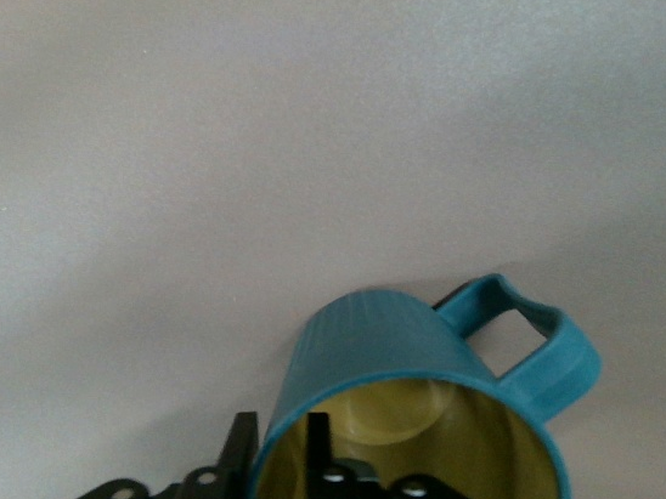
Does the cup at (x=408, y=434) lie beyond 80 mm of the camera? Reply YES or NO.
YES

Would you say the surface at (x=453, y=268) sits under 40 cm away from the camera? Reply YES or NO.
YES

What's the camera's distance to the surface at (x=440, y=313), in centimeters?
about 18.8 cm

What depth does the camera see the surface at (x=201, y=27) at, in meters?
about 0.197 m

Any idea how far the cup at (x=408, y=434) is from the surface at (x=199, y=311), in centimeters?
about 10.7 cm

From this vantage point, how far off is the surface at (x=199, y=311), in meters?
about 0.214 m

